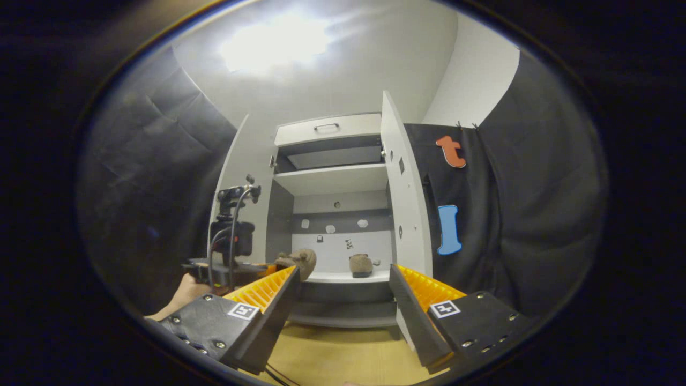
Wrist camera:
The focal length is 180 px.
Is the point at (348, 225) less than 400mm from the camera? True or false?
False.
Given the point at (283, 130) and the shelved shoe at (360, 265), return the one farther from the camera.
point at (283, 130)
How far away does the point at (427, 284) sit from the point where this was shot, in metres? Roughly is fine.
0.10
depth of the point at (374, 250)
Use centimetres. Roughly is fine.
77
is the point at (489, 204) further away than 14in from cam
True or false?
True.
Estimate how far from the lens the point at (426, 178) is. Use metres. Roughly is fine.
0.94
